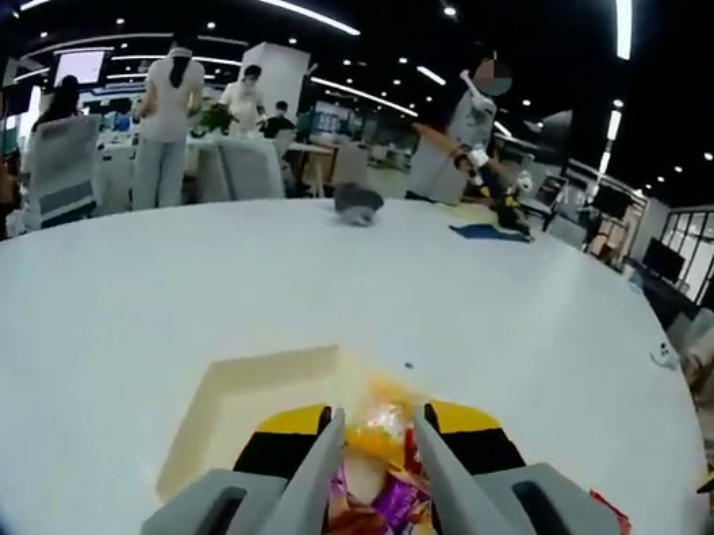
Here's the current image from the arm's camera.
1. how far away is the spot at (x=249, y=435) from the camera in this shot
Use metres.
0.170 metres
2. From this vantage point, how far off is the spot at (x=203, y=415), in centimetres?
16.0 centimetres
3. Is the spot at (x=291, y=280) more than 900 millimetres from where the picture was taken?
Nope
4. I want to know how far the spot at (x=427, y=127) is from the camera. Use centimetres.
111.5 centimetres
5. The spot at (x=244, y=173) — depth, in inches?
33.7 inches
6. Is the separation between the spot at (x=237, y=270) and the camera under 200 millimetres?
Nope
